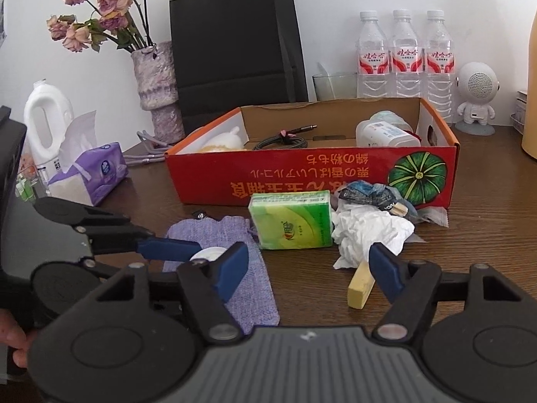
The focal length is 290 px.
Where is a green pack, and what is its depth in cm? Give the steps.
Position in the image: (291, 222)
Endpoints: (252, 222), (330, 219)
Size in the image = √((330 - 252)² + (222 - 219)²) = 78 px
True size ≈ 6.5 cm
Depth = focal length · true size / size in the image = 290 · 6.5 / 78 = 24.2 cm
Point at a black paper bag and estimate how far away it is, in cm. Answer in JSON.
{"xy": [235, 44], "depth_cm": 47.1}
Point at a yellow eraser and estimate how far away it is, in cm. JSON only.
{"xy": [361, 285], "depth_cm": 17.7}
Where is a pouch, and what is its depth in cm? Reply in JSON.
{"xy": [255, 292], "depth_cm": 19.9}
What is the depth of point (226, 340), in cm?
5.2
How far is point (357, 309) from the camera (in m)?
0.184
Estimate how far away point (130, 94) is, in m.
0.712
